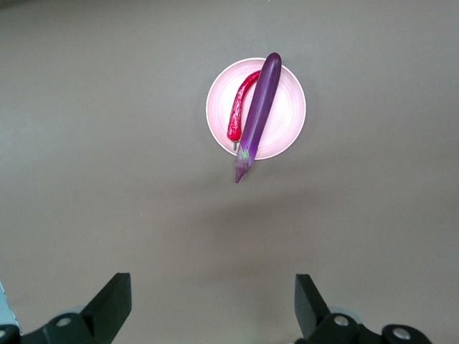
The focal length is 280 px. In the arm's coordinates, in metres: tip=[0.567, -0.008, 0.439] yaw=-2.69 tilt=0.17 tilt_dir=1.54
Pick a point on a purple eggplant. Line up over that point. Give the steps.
Purple eggplant: pixel (270, 74)
Going straight down, the gripper lands at: (242, 158)
Gap right in the image ≈ 0.051 m
Gap up in the image ≈ 0.155 m
Image right, in the arm's axes = (cos(yaw), sin(yaw)) = (cos(-2.69), sin(-2.69)) = (-0.900, -0.436)
Image up, in the arm's axes = (-sin(yaw), cos(yaw)) = (0.436, -0.900)
Move = gap right · image right + gap up · image up = 0.051 · (-0.900, -0.436) + 0.155 · (0.436, -0.900) = (0.022, -0.162) m
Target = tip + move = (0.567, -0.008) + (0.022, -0.162) = (0.589, -0.170) m
Distance to move = √(0.022² + (-0.162)²) = 0.163 m
Already lined up (within 0.02 m)? 0.163 ≥ 0.02, so no
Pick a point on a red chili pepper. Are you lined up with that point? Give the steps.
Red chili pepper: pixel (234, 130)
Going straight down, the gripper lands at: (242, 158)
Gap right in the image ≈ -0.017 m
Gap up in the image ≈ 0.053 m
Image right, in the arm's axes = (cos(yaw), sin(yaw)) = (cos(-2.69), sin(-2.69)) = (-0.900, -0.436)
Image up, in the arm's axes = (-sin(yaw), cos(yaw)) = (0.436, -0.900)
Move = gap right · image right + gap up · image up = -0.017 · (-0.900, -0.436) + 0.053 · (0.436, -0.900) = (0.038, -0.040) m
Target = tip + move = (0.567, -0.008) + (0.038, -0.040) = (0.605, -0.048) m
Distance to move = √(0.038² + (-0.040)²) = 0.055 m
Lined up (within 0.02 m)? 0.055 ≥ 0.02, so no
